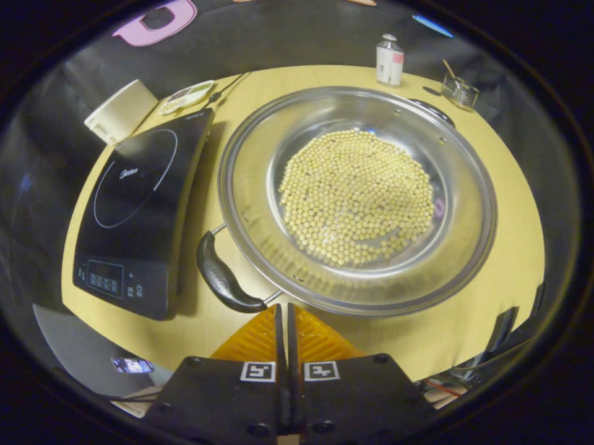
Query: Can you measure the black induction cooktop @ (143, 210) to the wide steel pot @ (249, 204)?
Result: around 0.142 meters
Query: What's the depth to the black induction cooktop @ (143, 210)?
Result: around 0.192 meters
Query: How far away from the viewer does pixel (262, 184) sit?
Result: around 0.220 meters
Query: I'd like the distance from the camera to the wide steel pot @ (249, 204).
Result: around 0.187 meters
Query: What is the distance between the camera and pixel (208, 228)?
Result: around 0.229 meters
